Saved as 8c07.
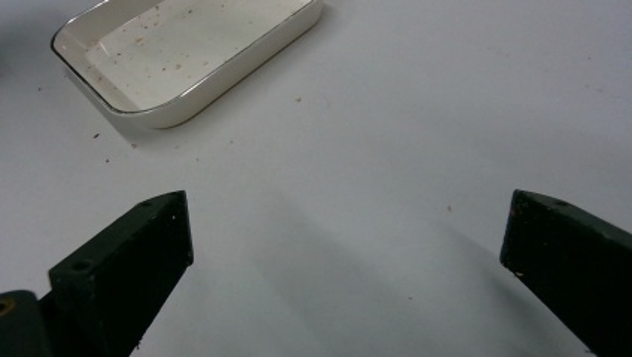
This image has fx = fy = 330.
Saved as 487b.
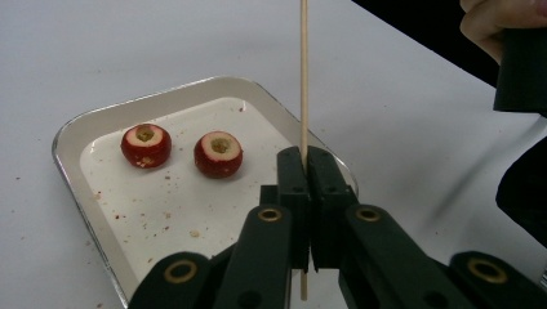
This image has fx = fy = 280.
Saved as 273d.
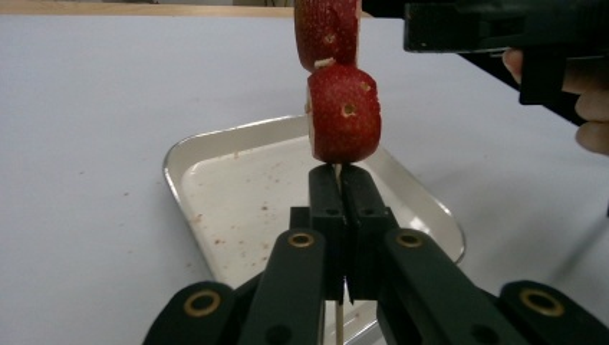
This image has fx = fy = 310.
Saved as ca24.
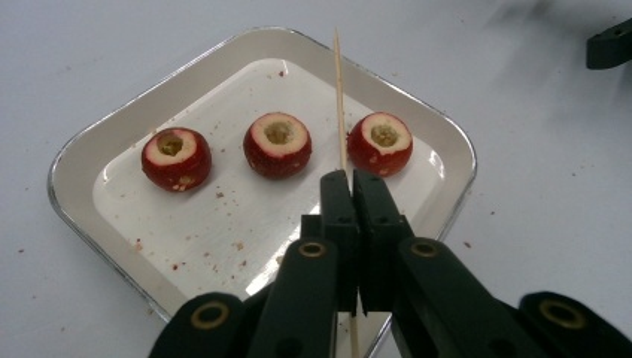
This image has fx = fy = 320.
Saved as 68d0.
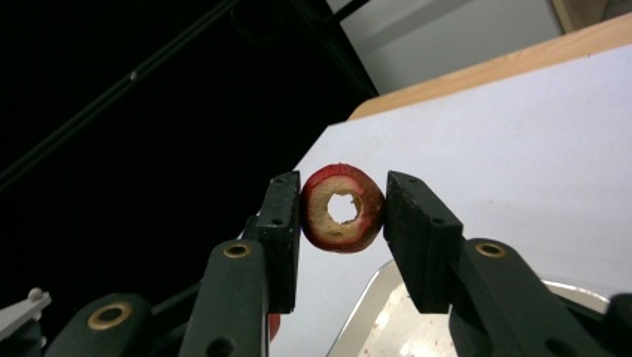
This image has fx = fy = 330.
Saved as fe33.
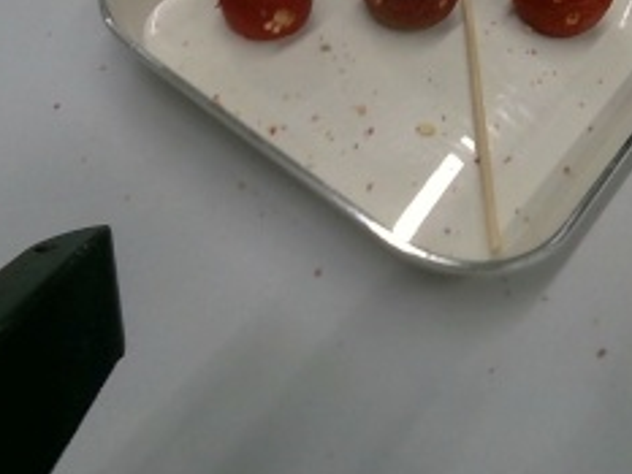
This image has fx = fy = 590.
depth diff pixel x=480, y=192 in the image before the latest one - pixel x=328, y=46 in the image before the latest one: -1.264 m
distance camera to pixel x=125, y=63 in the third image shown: 0.280 m
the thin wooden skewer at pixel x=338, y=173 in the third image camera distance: 0.099 m
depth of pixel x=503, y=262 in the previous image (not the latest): 0.064 m
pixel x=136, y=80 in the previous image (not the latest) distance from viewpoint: 1.095 m
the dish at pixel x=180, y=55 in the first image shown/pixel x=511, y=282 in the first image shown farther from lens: the dish at pixel x=180, y=55 in the first image shown
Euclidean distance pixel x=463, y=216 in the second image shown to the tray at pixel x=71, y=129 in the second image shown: 0.283 m
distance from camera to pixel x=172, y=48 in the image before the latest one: 1.167 m
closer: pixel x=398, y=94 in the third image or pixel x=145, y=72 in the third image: pixel x=145, y=72 in the third image
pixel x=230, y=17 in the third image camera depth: 0.406 m
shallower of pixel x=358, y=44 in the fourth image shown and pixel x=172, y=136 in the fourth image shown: pixel x=172, y=136 in the fourth image shown
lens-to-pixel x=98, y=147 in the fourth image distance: 0.148 m
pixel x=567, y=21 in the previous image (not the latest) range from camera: 1.252 m
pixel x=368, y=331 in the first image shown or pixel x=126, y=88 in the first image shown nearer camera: pixel x=368, y=331 in the first image shown
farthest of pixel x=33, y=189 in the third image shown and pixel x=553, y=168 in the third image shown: pixel x=553, y=168 in the third image shown
